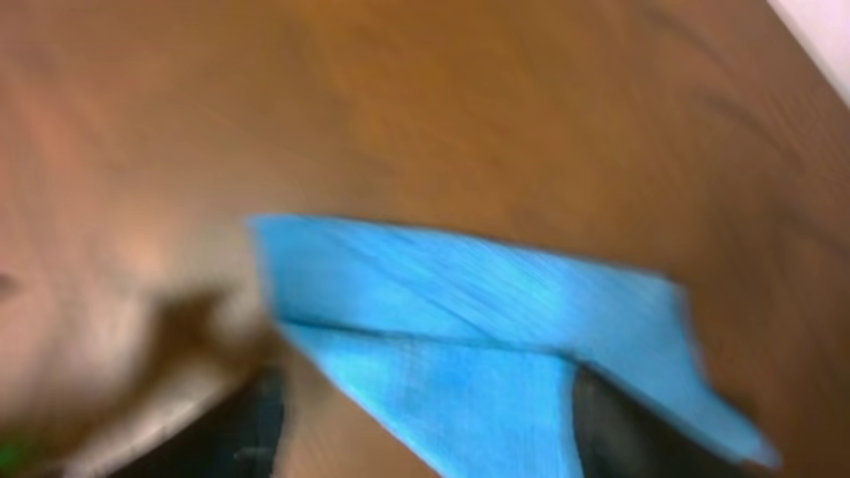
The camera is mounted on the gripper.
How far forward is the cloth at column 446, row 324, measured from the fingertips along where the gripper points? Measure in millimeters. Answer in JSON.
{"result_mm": 193}

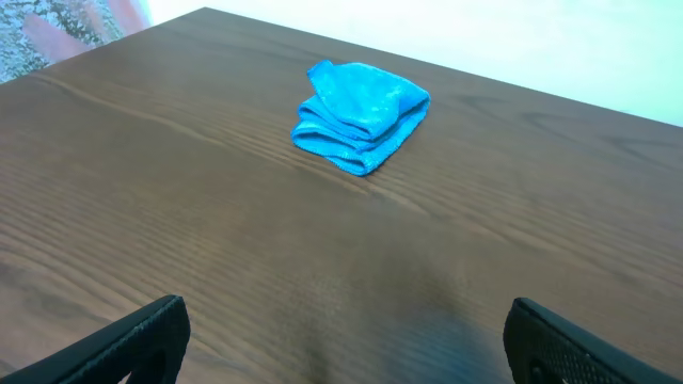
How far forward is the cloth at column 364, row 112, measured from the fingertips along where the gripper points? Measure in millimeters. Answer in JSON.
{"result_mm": 293}

